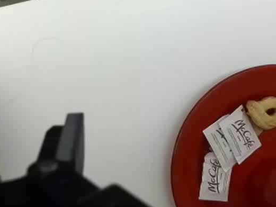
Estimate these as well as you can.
1. Depth to the white counter near <104, 32>, please.
0.457 m
2. Report the depth value at point <218, 153>.
0.485 m
3. camera to point <238, 152> distance pls
0.491 m
4. Tell me: point <27, 197> or point <157, 89>, which is nearer the camera?
point <27, 197>
5. What distance is point <44, 128> from the camera at?
0.463 m
6. I'd like the distance from the camera to point <268, 45>.
0.494 m
